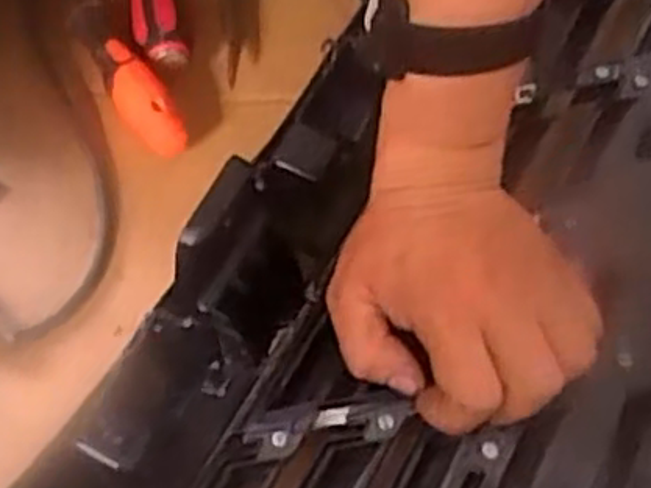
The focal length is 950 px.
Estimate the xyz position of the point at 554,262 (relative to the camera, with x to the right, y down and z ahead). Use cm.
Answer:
(10.1, 0.9, 44.2)

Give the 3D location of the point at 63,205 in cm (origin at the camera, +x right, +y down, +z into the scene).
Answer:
(-14.2, -2.2, 50.6)

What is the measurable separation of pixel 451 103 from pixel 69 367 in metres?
0.223

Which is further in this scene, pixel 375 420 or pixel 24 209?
pixel 24 209

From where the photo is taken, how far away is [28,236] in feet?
1.631

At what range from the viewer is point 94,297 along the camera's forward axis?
1.591ft

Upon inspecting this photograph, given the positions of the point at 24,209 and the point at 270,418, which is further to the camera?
the point at 24,209

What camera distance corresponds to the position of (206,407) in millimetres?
446

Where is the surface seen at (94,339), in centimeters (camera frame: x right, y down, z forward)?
(-11.8, 4.8, 47.6)

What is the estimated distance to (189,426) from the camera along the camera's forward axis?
1.442 ft

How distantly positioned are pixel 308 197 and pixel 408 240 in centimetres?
10.4

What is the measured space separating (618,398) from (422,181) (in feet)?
0.422

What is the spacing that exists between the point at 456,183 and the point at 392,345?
82 mm

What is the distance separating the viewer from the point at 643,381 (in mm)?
437

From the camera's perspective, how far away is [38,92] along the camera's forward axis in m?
0.533

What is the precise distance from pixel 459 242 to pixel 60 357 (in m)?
0.204

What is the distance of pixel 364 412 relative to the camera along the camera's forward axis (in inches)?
17.04

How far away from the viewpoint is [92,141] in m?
0.527

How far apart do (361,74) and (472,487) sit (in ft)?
0.812

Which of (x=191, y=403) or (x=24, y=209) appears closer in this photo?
(x=191, y=403)

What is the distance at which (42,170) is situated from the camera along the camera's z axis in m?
0.513
